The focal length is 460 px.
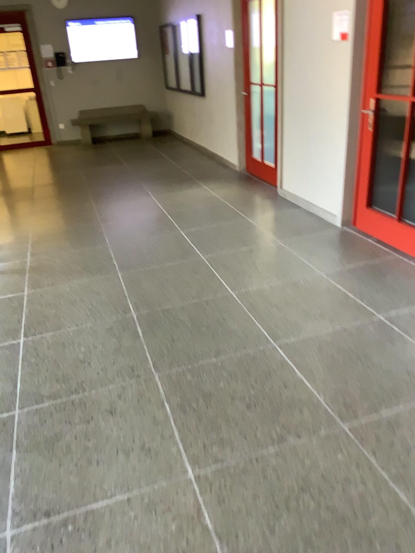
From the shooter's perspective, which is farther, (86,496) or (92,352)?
(92,352)

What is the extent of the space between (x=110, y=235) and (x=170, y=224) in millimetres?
593

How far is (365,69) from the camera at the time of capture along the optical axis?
354cm

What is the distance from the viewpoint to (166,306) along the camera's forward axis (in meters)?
3.04

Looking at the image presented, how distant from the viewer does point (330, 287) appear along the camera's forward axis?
10.2 ft

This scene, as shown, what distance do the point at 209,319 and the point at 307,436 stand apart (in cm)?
108

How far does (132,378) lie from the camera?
239cm

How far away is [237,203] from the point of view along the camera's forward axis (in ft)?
16.3

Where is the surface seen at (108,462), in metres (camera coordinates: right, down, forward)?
(-0.41, 0.79, 1.89)

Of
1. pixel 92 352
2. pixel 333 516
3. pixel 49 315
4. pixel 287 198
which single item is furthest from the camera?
pixel 287 198

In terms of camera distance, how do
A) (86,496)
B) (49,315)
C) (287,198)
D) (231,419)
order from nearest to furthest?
1. (86,496)
2. (231,419)
3. (49,315)
4. (287,198)

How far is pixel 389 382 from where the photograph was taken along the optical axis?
2.19 m

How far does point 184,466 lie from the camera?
184cm

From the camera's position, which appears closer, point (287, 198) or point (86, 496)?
point (86, 496)

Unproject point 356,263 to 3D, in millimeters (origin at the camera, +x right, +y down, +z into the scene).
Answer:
(1120, -52, 3410)

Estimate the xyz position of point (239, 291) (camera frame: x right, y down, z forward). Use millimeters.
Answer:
(229, 145, 3137)

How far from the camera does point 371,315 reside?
2748 millimetres

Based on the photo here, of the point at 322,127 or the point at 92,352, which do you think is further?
the point at 322,127

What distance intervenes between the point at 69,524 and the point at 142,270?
215cm

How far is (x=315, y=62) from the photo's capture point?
13.2ft

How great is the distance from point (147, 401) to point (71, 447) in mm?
400

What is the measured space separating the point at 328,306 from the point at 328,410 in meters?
0.94

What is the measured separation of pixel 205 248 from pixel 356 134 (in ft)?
5.13
